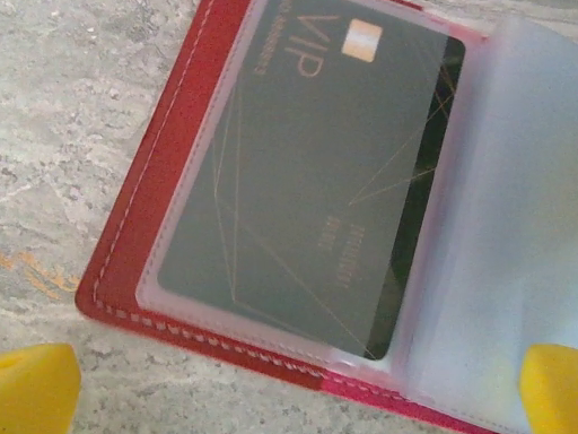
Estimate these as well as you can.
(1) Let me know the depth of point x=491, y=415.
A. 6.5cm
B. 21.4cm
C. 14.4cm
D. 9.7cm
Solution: D
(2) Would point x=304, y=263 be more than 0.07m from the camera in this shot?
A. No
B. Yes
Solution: B
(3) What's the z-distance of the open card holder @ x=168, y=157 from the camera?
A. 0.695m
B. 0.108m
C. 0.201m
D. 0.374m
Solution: B
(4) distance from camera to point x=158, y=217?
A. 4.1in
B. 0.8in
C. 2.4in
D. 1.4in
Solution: A
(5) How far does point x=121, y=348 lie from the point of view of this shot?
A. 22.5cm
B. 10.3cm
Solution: B
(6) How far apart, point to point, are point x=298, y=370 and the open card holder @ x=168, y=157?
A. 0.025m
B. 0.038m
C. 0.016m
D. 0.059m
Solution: D
